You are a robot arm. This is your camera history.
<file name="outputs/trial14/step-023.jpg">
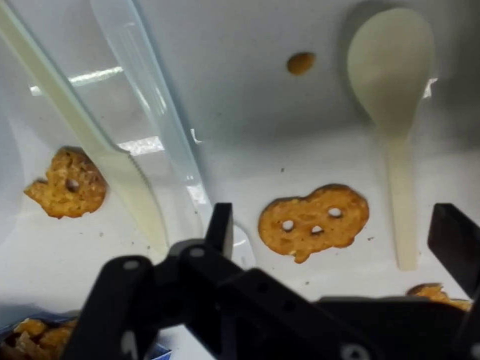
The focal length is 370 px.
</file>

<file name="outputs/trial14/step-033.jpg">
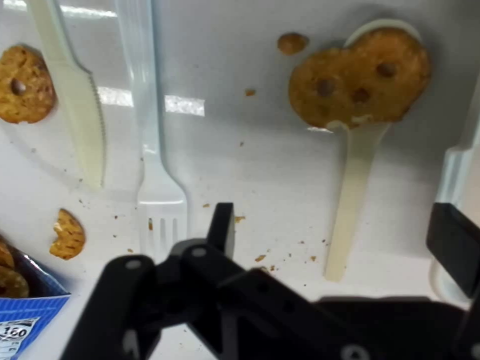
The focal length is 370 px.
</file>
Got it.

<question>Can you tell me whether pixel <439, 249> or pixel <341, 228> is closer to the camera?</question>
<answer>Between pixel <439, 249> and pixel <341, 228>, the one that comes first in depth is pixel <439, 249>.</answer>
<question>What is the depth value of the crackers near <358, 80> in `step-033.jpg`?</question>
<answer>Judging by eye, the crackers near <358, 80> in `step-033.jpg` is 6.2in from the camera.</answer>
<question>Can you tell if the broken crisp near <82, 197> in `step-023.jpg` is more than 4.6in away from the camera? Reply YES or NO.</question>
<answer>YES.</answer>
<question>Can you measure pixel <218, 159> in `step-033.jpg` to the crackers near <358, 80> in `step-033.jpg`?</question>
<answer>The distance from pixel <218, 159> in `step-033.jpg` to the crackers near <358, 80> in `step-033.jpg` is 3.1in.</answer>
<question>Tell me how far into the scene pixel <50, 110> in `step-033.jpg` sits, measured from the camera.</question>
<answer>The camera sees pixel <50, 110> in `step-033.jpg` at a depth of 7.3in.</answer>
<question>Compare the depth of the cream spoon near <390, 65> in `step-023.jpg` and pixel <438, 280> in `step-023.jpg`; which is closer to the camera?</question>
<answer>Between the cream spoon near <390, 65> in `step-023.jpg` and pixel <438, 280> in `step-023.jpg`, the one more in the foreground is the cream spoon near <390, 65> in `step-023.jpg`.</answer>
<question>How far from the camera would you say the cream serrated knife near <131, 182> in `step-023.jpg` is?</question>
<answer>Judging by eye, the cream serrated knife near <131, 182> in `step-023.jpg` is 7.6in from the camera.</answer>
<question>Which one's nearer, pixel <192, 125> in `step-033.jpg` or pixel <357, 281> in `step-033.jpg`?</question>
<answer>The nearer to the camera, of pixel <192, 125> in `step-033.jpg` and pixel <357, 281> in `step-033.jpg`, is pixel <192, 125> in `step-033.jpg`.</answer>
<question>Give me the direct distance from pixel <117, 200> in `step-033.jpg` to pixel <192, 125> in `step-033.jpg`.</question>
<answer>From pixel <117, 200> in `step-033.jpg` to pixel <192, 125> in `step-033.jpg` it is 2.4in.</answer>
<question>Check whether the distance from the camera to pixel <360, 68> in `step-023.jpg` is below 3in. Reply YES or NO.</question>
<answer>NO.</answer>
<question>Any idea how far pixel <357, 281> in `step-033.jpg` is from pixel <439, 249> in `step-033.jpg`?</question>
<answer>As the crow flies, pixel <357, 281> in `step-033.jpg` to pixel <439, 249> in `step-033.jpg` is 3.3in.</answer>
